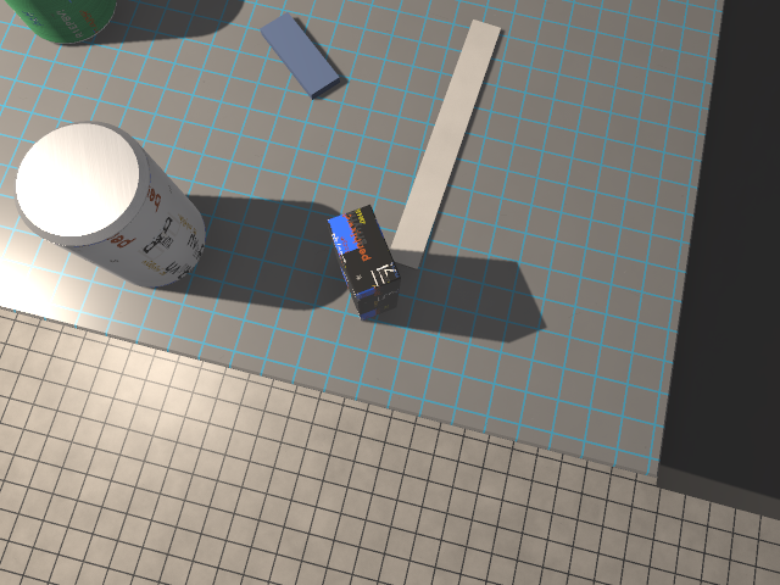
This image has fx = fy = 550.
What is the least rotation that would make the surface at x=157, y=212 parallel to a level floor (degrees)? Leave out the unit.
90
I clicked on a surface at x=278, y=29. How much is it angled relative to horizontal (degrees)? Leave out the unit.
0
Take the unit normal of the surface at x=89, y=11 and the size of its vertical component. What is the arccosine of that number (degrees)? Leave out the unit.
90
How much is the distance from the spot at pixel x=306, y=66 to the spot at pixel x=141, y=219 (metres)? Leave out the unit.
0.20
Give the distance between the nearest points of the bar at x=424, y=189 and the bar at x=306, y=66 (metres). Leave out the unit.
0.08
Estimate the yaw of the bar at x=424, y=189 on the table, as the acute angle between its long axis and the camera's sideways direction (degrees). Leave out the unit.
71
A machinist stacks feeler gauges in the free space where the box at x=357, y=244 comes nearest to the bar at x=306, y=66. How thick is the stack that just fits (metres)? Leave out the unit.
0.13
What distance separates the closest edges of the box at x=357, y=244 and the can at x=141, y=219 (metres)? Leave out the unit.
0.10
